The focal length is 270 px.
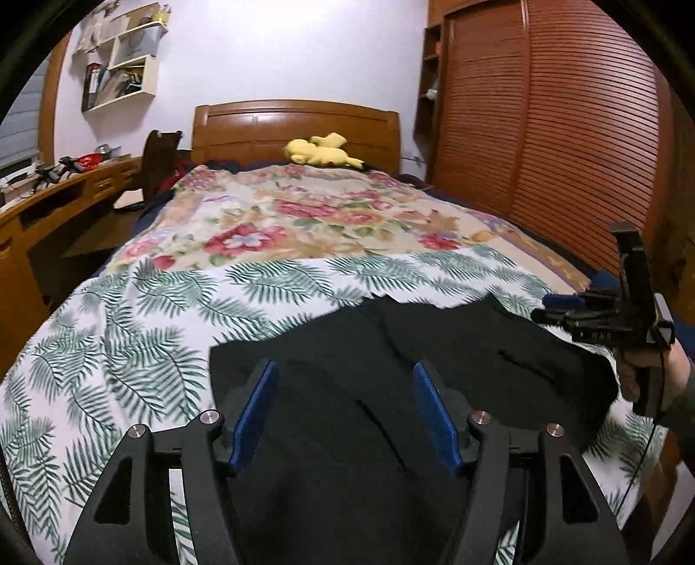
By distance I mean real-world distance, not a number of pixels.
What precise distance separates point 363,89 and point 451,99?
0.617 meters

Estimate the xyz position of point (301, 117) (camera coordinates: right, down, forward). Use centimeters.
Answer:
(-27.7, -115.3, 152.4)

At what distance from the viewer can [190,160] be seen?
1.493 m

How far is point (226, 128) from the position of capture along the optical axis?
56.95 inches

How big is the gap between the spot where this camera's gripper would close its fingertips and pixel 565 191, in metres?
1.020

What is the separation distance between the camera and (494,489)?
0.147 ft

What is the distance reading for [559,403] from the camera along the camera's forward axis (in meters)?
0.182

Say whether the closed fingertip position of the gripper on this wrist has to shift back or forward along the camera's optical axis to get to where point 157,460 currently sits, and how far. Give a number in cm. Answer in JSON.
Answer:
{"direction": "back", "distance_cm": 7.4}

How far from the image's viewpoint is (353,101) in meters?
1.503

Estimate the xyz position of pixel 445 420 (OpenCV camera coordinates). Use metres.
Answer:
(0.032, 0.041, 0.075)

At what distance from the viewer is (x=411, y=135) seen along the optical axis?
1.711m

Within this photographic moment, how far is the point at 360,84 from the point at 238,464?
6.593 ft

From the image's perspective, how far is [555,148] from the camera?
2.154 ft

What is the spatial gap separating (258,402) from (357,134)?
77.66 inches

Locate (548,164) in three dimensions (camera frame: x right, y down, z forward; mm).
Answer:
(757, -470, 713)

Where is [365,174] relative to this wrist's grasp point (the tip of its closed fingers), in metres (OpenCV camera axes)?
(0.131, -0.719, 1.353)

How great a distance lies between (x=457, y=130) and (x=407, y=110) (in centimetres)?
57.4

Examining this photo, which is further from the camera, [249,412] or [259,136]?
[259,136]

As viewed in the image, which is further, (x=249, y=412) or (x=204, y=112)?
(x=204, y=112)

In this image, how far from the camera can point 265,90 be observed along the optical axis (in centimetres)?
137.7

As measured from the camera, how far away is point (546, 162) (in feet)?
2.352

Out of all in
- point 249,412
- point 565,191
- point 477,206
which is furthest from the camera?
point 477,206

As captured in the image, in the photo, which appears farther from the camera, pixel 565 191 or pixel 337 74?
pixel 337 74

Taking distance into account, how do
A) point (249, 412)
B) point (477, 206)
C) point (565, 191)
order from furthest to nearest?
point (477, 206), point (565, 191), point (249, 412)

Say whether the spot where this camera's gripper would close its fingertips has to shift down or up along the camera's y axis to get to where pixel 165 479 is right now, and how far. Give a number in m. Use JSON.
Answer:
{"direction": "down", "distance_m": 0.023}

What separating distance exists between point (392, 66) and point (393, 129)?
502 millimetres

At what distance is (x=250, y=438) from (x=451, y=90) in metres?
1.763
